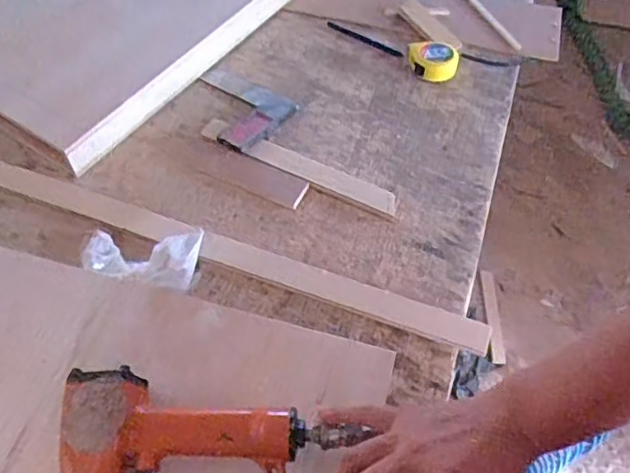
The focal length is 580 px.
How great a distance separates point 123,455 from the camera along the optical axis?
0.472m

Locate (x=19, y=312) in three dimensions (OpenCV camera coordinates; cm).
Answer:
(-29.4, 7.6, 58.2)

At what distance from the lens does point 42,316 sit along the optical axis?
0.583m

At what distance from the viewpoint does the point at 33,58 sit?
3.931 ft

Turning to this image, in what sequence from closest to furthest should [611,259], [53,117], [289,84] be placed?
[289,84]
[53,117]
[611,259]

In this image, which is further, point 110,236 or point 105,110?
point 105,110

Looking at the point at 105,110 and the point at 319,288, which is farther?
the point at 105,110

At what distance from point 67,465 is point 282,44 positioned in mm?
653

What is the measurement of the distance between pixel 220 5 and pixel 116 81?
0.308 m

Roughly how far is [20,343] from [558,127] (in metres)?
1.778

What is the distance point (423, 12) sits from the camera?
3.017 ft

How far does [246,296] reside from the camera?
650 millimetres

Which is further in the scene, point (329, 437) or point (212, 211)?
point (212, 211)

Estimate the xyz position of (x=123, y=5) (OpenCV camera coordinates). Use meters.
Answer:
(-0.376, -0.454, 1.150)

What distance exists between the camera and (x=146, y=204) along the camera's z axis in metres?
0.722

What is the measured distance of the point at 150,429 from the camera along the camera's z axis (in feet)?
1.585

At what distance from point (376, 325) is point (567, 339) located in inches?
42.60

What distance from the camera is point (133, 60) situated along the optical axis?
1233 millimetres

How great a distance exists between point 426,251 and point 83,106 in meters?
0.933

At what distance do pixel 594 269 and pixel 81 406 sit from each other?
150.7 cm

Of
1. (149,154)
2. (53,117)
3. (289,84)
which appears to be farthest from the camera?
(53,117)

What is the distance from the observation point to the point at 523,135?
192.4cm

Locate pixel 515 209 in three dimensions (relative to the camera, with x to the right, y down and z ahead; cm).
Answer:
(58.9, -7.9, 172.1)
